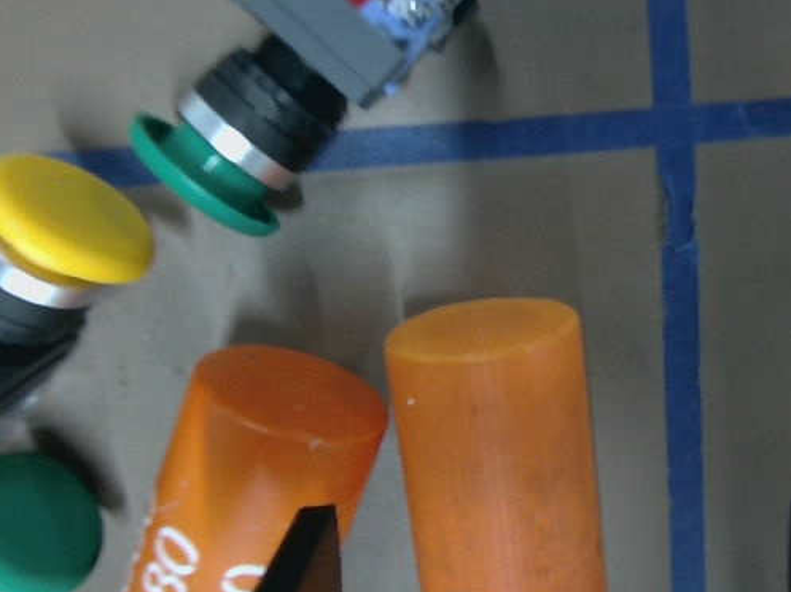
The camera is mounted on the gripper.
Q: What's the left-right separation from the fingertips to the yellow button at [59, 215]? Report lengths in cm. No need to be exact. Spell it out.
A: Left ten centimetres
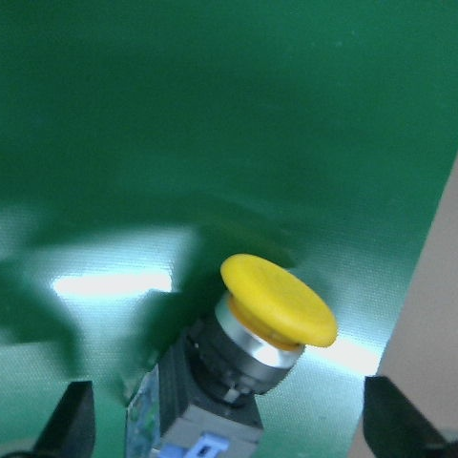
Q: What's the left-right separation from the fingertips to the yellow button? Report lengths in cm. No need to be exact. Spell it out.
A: Right one centimetre
